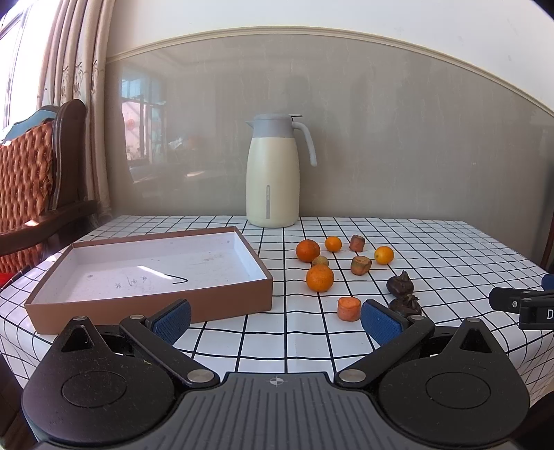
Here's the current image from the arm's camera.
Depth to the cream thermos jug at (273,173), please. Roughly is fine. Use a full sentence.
Relative to the camera, the cream thermos jug at (273,173) sits at a depth of 58 centimetres.

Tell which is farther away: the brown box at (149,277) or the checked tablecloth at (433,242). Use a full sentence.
In terms of distance to the camera, between the brown box at (149,277) and the checked tablecloth at (433,242) the larger belongs to the checked tablecloth.

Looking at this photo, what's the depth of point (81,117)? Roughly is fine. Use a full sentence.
In camera coordinates, point (81,117) has a depth of 58 centimetres.

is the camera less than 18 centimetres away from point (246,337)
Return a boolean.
false

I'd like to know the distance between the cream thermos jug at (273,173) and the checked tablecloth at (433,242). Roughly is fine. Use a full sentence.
The estimated distance from the checked tablecloth at (433,242) to the cream thermos jug at (273,173) is 42 centimetres.

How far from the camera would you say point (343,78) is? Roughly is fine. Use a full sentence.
Point (343,78) lies at roughly 62 centimetres from the camera.

